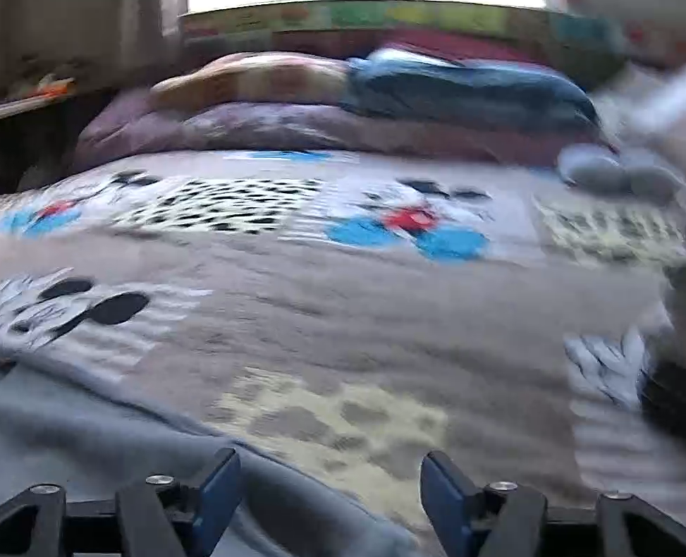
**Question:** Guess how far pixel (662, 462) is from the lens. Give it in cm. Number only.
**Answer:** 24.2

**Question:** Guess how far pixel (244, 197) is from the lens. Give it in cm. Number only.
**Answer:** 78.7

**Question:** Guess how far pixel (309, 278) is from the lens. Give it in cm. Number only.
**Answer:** 48.1

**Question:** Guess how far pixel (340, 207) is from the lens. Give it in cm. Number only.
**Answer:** 69.5

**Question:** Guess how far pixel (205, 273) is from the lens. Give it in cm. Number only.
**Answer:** 50.7

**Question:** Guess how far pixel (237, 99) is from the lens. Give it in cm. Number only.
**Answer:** 130.2

